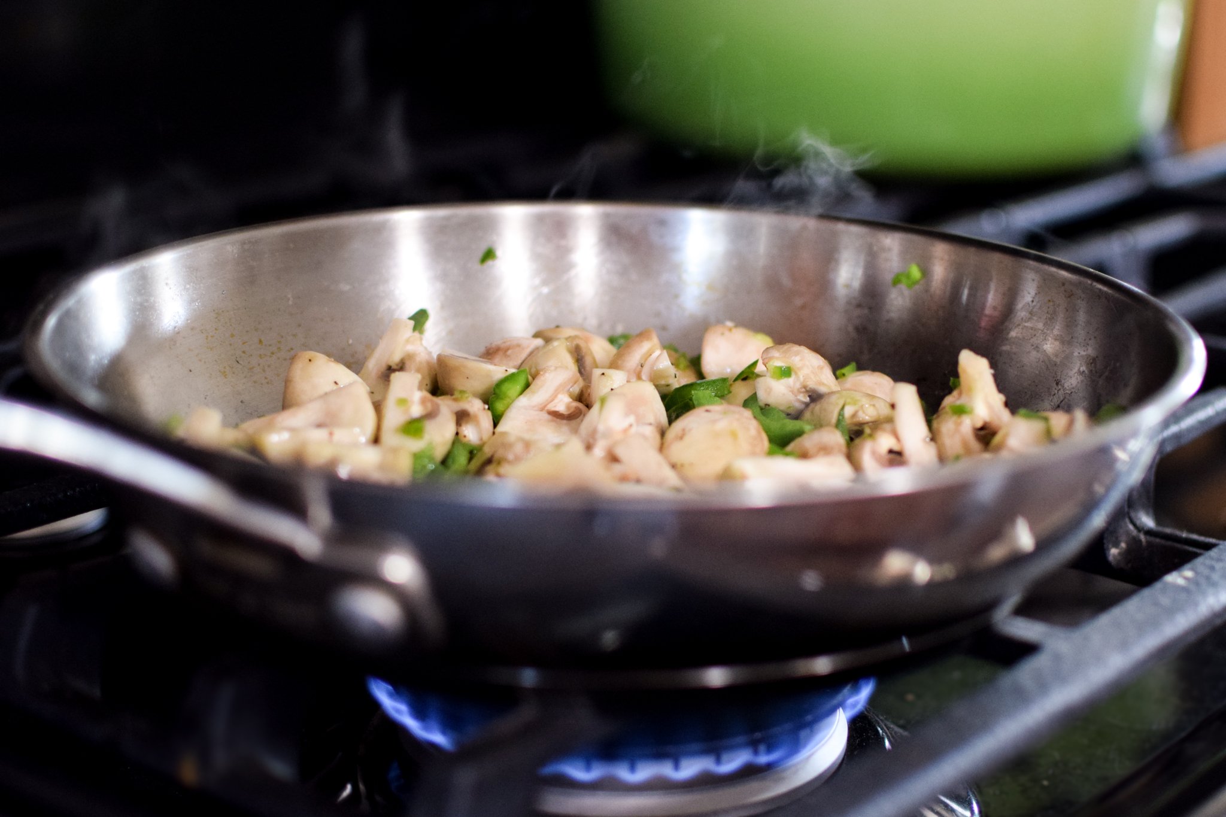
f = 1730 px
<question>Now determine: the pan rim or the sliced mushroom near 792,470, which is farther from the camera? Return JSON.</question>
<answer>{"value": "sliced mushroom"}</answer>
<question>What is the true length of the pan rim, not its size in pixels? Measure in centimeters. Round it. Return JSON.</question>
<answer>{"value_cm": 23}</answer>
